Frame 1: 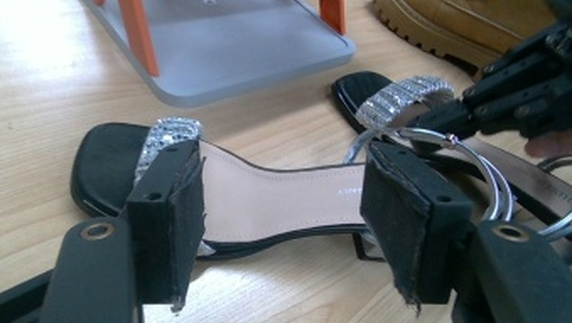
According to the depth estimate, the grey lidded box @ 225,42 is 35 cm from the camera.
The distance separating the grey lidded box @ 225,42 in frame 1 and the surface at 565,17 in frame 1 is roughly 26 cm.
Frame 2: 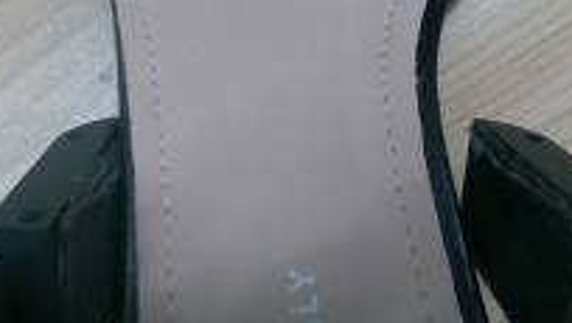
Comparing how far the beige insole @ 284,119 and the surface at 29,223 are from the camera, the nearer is the surface at 29,223.
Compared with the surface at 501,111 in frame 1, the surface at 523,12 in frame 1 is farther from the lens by 18 cm.
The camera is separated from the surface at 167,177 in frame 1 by 9 cm.
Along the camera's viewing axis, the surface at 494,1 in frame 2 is 13 cm out.
